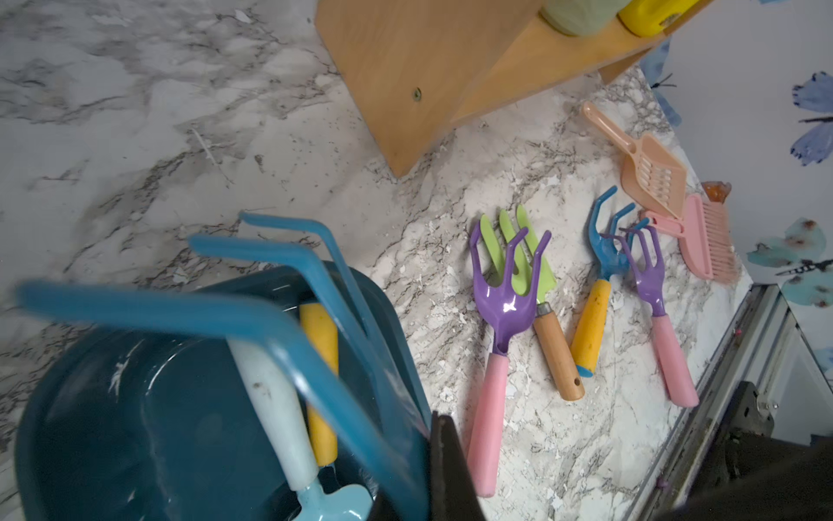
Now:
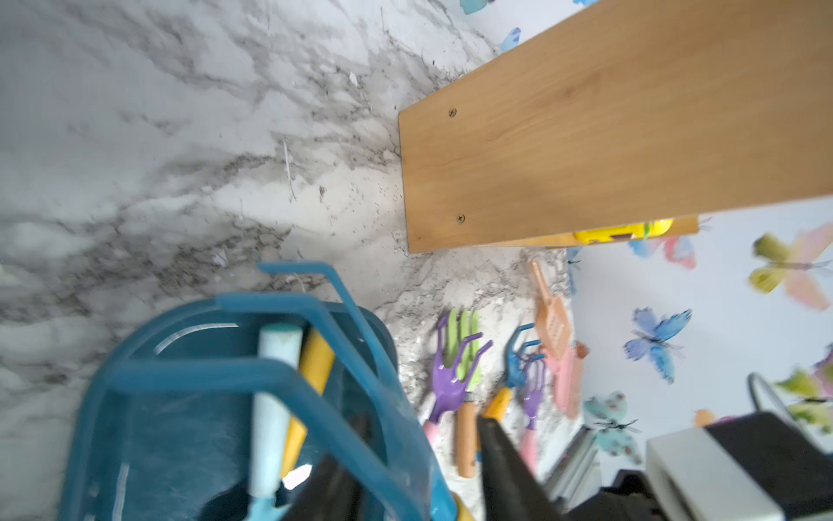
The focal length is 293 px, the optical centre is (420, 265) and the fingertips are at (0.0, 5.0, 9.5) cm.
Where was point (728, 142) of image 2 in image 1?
out of view
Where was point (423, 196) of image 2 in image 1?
[376, 100]
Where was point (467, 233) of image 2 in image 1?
[432, 108]
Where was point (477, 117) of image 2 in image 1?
out of view
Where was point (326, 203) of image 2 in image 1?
[269, 170]
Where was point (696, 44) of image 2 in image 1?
out of view
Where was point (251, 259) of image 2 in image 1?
[211, 264]
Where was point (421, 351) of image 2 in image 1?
[459, 280]
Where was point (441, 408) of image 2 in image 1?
[506, 335]
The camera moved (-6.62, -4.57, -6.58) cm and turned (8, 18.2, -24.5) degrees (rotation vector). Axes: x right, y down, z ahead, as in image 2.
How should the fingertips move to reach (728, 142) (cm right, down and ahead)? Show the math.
In image 1: out of view, so can't triangulate
Estimated depth ~ 16.7 cm
Right of the camera ~ 17.6 cm
Down from the camera ~ -6.6 cm
Offset = (right, down, depth) - fingertips = (17.6, -6.6, 16.7) - (0.0, 5.0, 9.5) = (17.6, -11.6, 7.2) cm
Would closing now pinch that exact spot? no
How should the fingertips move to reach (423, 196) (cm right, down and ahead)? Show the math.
In image 1: (376, 100)
Lens distortion: small
With the camera's turn undone = (376, 100) rotated by (-8, -18.2, 24.5) degrees = (349, 119)
Disparity in y = 119 - 196 = -77 px
Pixels from centre = 119 - 265 = -146 px
Depth = (focal length * move down - pixels from centre * move ahead) / disparity = (293 * (-4.57) - (-146) * (-6.58)) / (-77) = (-1339.01 - 960.68) / (-77) = -2299.69 / (-77) = 29.9 cm
Right of the camera ~ 0.3 cm
Down from the camera ~ -6.6 cm
Offset = (right, down, depth) - fingertips = (0.3, -6.6, 29.9) - (0.0, 5.0, 9.5) = (0.3, -11.6, 20.4) cm
Would closing now pinch that exact spot? no
